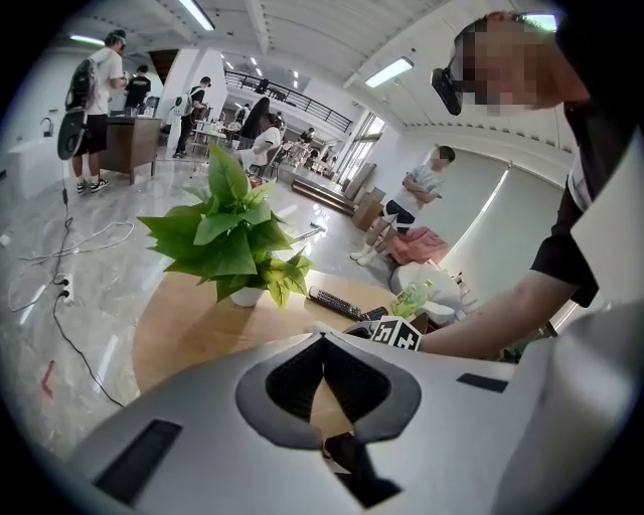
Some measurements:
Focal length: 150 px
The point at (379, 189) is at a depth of 3.63 m.
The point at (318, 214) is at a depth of 2.72 m.
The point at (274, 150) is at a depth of 1.92 m.
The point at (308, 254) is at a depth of 1.54 m.
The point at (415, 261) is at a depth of 1.99 m.
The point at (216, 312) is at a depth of 0.30 m.
